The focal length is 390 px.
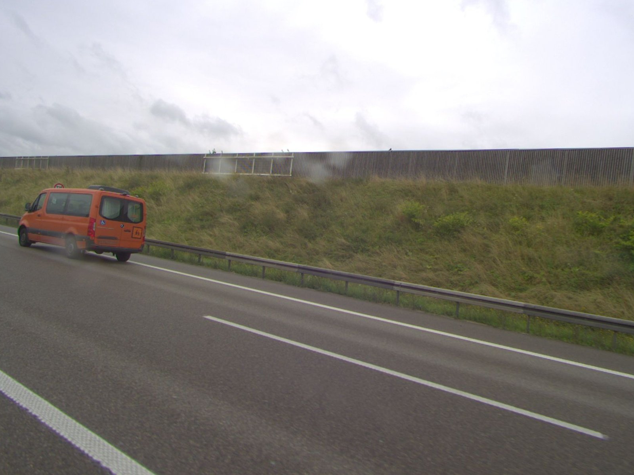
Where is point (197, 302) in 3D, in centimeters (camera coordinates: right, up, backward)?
(-255, -134, -844)

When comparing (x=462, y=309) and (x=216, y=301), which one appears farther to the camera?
(x=462, y=309)

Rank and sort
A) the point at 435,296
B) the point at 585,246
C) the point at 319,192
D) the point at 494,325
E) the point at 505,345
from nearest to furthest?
the point at 505,345 → the point at 494,325 → the point at 435,296 → the point at 585,246 → the point at 319,192

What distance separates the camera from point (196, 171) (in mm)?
35496

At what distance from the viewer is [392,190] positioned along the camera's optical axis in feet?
79.2

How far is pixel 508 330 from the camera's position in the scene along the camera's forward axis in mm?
10281

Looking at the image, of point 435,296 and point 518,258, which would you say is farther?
point 518,258

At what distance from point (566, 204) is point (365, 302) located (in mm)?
12747

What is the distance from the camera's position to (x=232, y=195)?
2953cm

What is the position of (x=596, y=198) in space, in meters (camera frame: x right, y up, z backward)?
(13.52, 1.82, -18.35)

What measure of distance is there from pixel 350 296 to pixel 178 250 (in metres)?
10.1

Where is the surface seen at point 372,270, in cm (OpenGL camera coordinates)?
(258, -145, -1787)

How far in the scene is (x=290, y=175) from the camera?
103 ft

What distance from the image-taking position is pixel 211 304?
8.45 m

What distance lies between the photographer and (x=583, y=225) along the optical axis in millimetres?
16626

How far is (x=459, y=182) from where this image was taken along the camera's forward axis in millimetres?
22954

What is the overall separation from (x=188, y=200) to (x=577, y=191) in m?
25.4

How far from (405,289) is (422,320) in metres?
2.81

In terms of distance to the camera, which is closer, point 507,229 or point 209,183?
point 507,229

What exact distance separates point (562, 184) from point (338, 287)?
14.1 meters

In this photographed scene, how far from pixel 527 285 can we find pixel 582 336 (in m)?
4.68

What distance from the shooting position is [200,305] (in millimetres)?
8175

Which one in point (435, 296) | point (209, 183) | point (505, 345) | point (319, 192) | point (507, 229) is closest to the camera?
point (505, 345)
